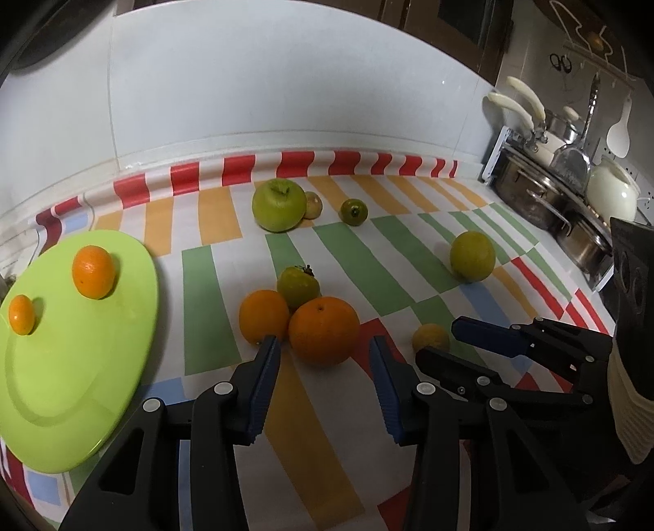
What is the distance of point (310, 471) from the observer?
102 millimetres

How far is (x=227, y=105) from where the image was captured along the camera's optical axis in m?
0.224

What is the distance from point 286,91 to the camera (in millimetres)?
241

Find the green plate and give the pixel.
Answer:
(61, 368)

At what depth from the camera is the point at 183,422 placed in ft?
0.209

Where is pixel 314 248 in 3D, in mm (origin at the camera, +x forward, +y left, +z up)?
(222, 9, 26)

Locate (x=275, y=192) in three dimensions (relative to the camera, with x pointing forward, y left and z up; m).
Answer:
(0.201, 0.041, 0.072)

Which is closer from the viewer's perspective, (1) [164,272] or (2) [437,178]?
(1) [164,272]

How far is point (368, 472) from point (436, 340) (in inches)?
3.64

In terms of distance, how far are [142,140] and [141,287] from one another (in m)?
0.194

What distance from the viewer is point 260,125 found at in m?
0.263

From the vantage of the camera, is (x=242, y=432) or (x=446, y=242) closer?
(x=242, y=432)

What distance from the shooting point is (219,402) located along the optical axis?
0.070m

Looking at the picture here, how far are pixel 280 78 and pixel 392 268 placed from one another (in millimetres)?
254

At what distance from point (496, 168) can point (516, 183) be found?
83 mm

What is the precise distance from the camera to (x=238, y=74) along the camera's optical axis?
0.201 metres

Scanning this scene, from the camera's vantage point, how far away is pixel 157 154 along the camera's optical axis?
22.3 centimetres

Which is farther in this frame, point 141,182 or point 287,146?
point 287,146
